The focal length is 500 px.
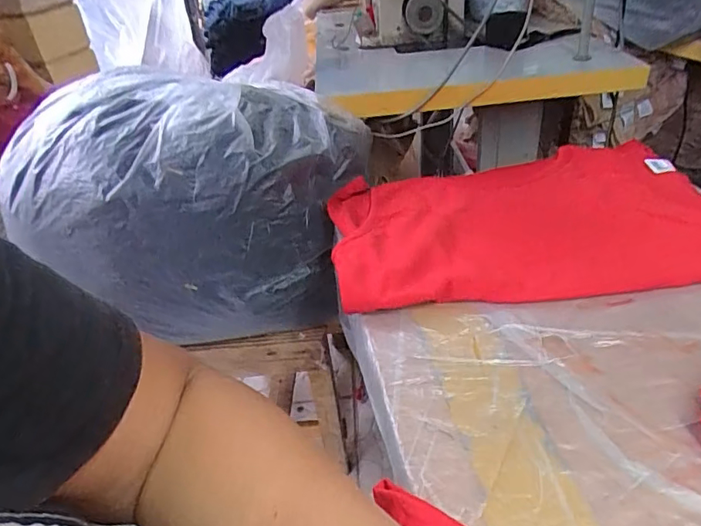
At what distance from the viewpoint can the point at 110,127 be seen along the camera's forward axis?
0.680 m

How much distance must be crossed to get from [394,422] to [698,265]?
1.208ft

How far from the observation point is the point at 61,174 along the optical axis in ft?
2.191

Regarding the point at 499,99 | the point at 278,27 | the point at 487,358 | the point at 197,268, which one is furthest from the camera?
the point at 278,27

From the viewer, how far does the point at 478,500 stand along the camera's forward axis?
333mm

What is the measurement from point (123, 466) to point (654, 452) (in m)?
0.347

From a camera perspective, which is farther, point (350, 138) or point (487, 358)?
point (350, 138)

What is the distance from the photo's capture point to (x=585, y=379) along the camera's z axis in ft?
1.362

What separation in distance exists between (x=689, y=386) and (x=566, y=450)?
0.127 metres

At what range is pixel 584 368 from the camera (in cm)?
42.4

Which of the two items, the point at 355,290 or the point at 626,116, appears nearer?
the point at 355,290

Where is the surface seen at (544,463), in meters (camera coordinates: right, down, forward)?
(0.140, 0.145, 0.353)

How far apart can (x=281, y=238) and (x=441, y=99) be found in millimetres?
330

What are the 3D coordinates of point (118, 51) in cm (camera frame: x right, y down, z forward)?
(-96.9, -89.1, 221.5)

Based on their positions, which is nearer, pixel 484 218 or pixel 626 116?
pixel 484 218

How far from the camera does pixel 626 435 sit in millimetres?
363

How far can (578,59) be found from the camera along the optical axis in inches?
32.14

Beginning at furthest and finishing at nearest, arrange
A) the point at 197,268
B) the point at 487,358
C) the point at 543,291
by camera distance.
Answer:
the point at 197,268
the point at 543,291
the point at 487,358

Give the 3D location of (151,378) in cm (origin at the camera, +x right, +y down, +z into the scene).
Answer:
(-9.9, 5.8, 26.3)

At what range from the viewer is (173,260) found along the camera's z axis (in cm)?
69.1

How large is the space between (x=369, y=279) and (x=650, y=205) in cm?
37.4

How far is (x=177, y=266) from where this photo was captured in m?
0.695

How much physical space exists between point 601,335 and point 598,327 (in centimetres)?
1.1
